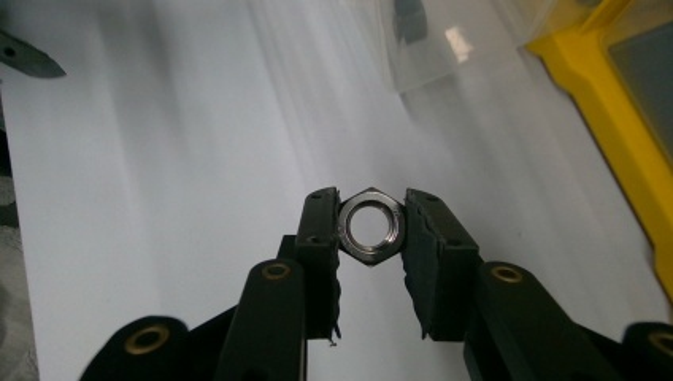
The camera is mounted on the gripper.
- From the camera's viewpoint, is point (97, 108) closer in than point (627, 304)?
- no
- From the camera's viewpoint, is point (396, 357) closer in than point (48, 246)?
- yes
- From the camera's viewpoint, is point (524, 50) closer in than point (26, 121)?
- yes
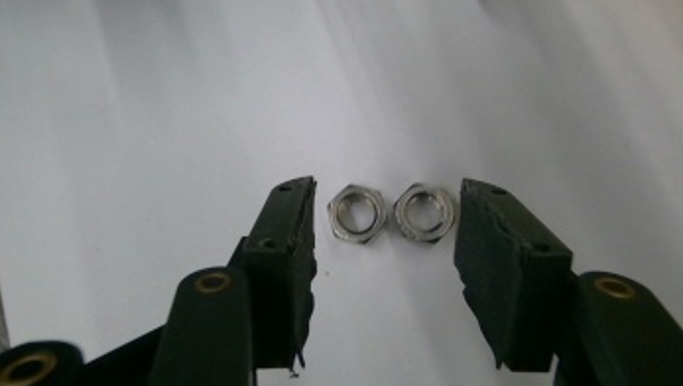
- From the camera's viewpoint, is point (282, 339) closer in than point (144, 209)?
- yes
